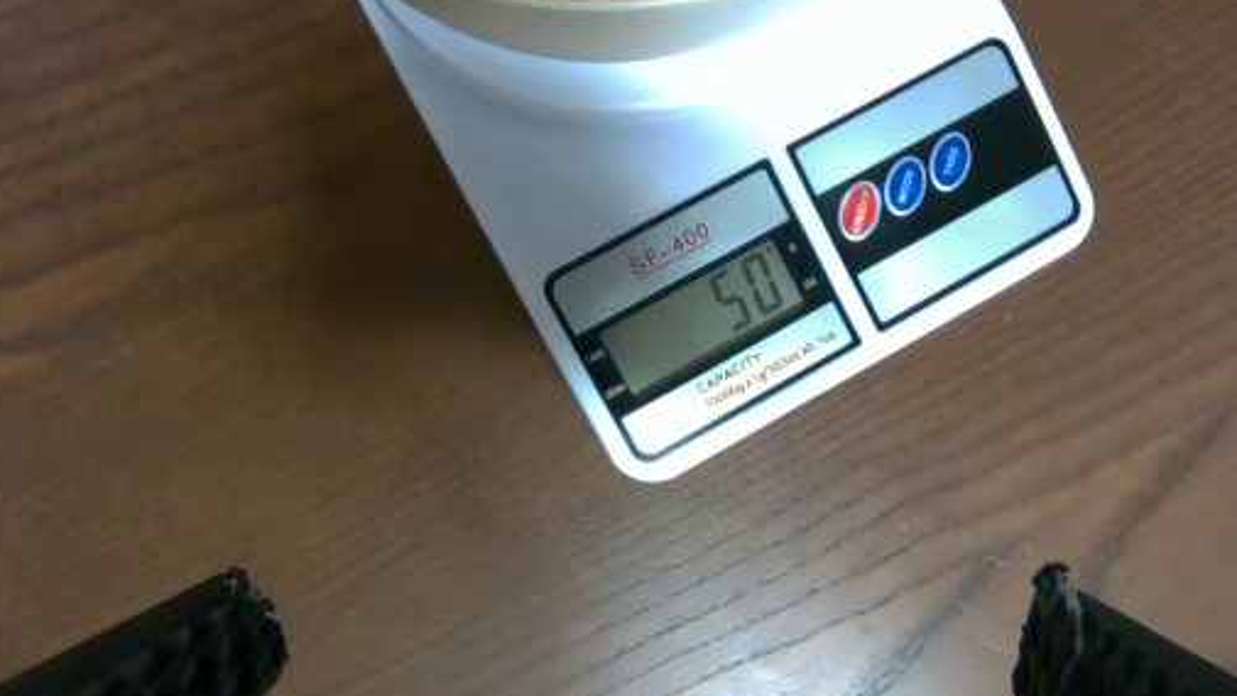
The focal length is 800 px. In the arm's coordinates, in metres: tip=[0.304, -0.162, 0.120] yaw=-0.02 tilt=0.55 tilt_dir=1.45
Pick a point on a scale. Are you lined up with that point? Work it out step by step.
Scale: pixel (760, 199)
Where the gripper would land: (622, 517)
Offset right in the picture: about 0.035 m
Offset up in the picture: about 0.086 m
Picture right, in the arm's axes = (cos(yaw), sin(yaw)) = (cos(-0.02), sin(-0.02)) = (1.000, -0.020)
Picture up, in the arm's axes = (-sin(yaw), cos(yaw)) = (0.020, 1.000)
Move = offset right * picture right + offset up * picture up = 0.035 * (1.000, -0.020) + 0.086 * (0.020, 1.000) = (0.037, 0.085) m
Goal = tip + move = (0.304, -0.162) + (0.037, 0.085) = (0.341, -0.077) m
Distance to move = sqrt(0.037^2 + 0.085^2) = 0.093 m
Lined up (within 0.02 m)? 0.093 >= 0.02, so no
